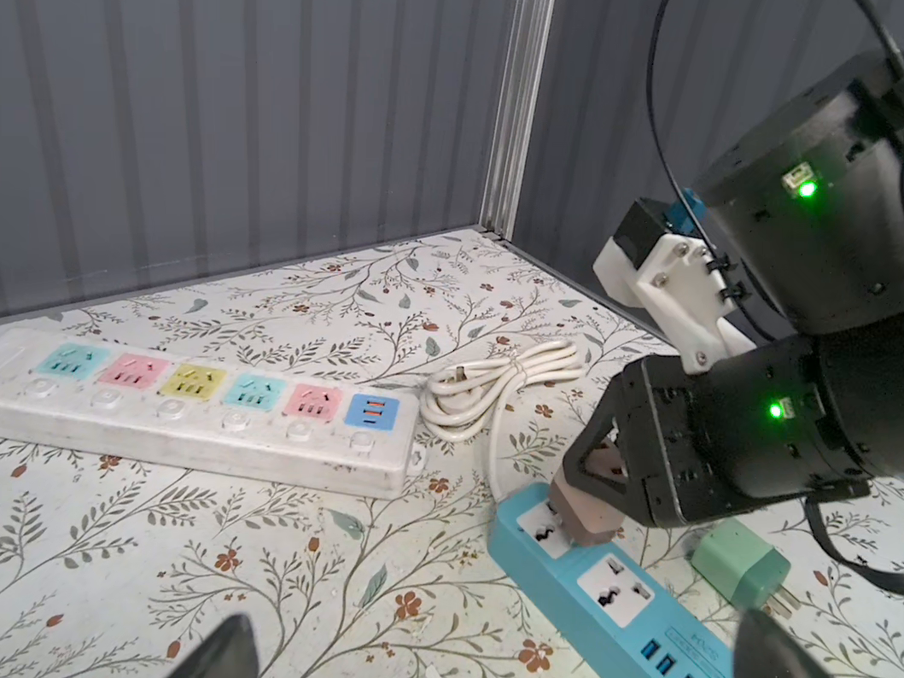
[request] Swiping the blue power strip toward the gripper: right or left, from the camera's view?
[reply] left
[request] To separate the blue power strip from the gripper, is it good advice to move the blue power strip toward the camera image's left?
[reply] no
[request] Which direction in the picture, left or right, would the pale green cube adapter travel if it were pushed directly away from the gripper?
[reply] right
